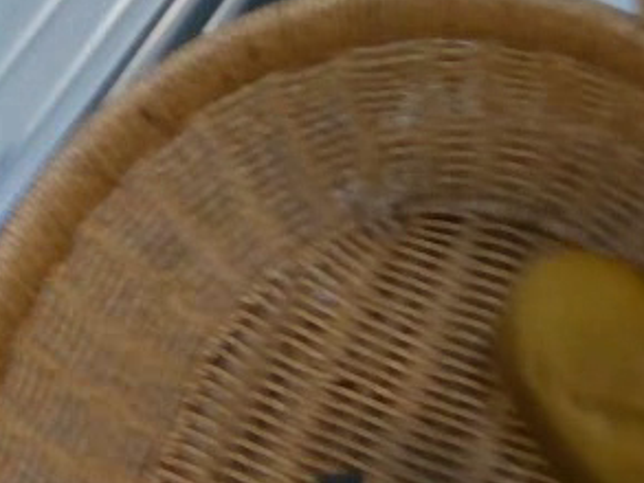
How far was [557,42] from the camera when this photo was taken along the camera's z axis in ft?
1.387

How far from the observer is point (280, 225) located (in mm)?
475

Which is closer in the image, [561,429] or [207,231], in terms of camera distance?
[561,429]

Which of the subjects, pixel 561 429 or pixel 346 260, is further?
pixel 346 260

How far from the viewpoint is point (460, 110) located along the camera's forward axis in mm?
460

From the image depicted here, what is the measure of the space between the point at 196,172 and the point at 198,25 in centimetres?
15.7

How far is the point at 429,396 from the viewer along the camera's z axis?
1.439 ft

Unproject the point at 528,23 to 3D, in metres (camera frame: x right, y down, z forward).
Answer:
(0.066, -0.070, 0.422)

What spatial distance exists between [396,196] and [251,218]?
0.052 meters

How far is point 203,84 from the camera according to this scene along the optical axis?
0.445 metres

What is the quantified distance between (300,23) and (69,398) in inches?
5.69

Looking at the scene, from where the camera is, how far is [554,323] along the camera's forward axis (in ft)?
1.269

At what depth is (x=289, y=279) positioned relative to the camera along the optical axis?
18.56 inches

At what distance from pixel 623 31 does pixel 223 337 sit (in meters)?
0.171

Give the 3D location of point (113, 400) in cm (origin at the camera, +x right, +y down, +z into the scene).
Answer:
(-6.9, 5.3, 44.7)

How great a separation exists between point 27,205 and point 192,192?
0.194ft

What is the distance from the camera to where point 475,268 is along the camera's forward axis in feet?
1.490

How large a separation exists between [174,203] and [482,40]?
11.8 cm

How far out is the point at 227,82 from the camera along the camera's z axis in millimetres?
449

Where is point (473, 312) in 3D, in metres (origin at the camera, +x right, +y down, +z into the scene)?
(0.051, 0.024, 0.447)
